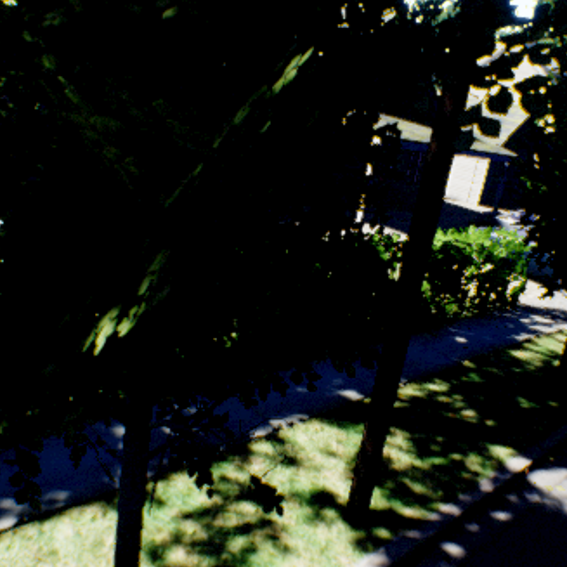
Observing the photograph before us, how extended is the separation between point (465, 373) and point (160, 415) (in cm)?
688

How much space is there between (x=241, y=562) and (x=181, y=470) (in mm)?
1294

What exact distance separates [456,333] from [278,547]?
665 cm

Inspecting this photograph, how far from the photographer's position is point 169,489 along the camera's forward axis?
5.58 m

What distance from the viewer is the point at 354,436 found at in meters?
6.82

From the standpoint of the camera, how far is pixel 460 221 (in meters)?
23.9

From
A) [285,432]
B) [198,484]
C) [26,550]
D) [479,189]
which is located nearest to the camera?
[198,484]

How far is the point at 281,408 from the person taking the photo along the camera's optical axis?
23.7 feet

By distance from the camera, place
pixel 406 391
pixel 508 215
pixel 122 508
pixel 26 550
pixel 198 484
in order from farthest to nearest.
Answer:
pixel 508 215 → pixel 406 391 → pixel 26 550 → pixel 122 508 → pixel 198 484

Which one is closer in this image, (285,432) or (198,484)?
(198,484)

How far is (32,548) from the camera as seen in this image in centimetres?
477

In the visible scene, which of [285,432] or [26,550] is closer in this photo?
[26,550]

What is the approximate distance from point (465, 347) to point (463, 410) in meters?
2.39

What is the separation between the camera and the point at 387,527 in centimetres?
542

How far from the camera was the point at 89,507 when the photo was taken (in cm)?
526

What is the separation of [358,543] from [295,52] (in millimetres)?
4439

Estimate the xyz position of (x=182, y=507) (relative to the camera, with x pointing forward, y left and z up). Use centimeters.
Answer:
(538, 89, -206)

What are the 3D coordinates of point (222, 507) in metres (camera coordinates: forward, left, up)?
(5.44, 0.53, -2.10)

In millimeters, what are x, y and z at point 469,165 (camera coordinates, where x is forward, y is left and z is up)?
(29637, -10435, 6584)

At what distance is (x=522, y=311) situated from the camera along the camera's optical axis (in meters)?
12.6

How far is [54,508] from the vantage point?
5.20 meters

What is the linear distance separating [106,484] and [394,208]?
66.2 ft

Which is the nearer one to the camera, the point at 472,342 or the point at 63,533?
the point at 63,533
